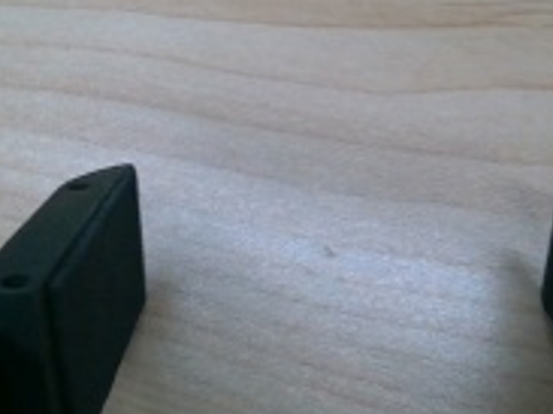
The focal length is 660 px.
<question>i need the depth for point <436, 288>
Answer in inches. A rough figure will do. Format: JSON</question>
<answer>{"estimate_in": 4}</answer>
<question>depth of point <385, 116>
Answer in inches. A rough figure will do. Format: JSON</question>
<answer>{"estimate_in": 5}</answer>
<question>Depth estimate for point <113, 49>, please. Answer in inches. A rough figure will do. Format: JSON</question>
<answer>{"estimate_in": 5}</answer>
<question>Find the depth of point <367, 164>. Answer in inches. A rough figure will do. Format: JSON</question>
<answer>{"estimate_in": 5}</answer>
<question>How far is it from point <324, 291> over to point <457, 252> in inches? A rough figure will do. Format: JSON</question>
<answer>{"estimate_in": 1}</answer>
